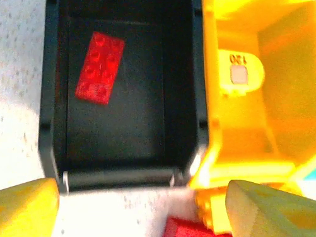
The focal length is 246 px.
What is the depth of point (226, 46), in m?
0.28
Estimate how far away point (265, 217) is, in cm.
6.5
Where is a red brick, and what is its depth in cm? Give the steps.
Pixel: (100, 69)
Edges: (90, 100), (110, 36)
Size in the image = sqrt((110 - 90)**2 + (100 - 36)**2) = 67 px
True size ~ 6.4 cm
Distance = focal length * true size / size in the image = 246 * 6.4 / 67 = 23.5 cm
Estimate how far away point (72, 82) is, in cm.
24.2
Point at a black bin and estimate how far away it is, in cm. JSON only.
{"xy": [53, 78], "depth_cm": 16.6}
